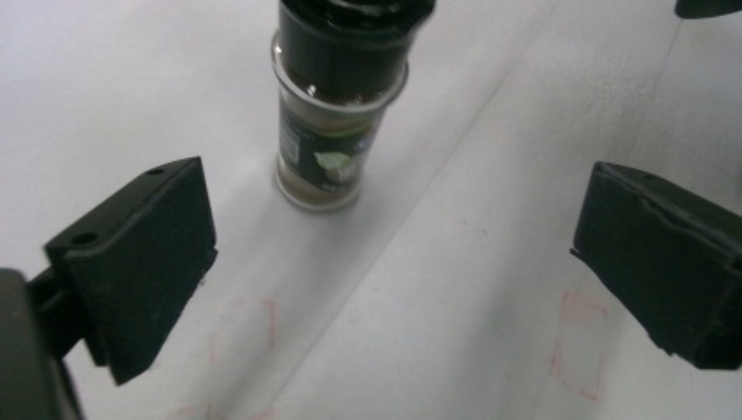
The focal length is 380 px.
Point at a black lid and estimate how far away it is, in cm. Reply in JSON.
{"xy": [347, 37], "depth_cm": 9.0}
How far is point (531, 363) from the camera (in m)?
0.169
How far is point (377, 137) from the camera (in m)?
0.202
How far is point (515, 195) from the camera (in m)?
0.206
